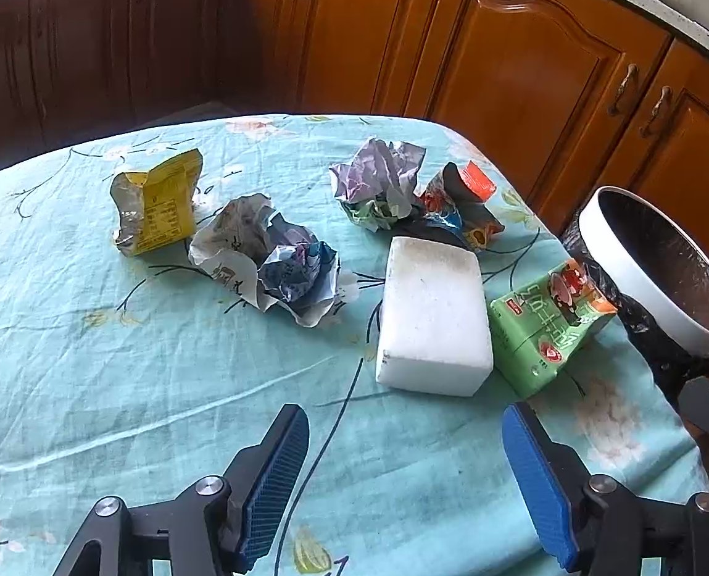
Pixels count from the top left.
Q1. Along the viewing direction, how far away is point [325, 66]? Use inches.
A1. 37.6

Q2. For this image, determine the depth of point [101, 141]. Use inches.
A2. 13.3

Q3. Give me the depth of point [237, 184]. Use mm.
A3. 287

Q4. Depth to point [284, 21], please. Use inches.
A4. 37.8

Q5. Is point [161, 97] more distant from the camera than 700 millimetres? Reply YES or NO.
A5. YES

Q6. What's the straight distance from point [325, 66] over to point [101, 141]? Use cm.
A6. 79.2

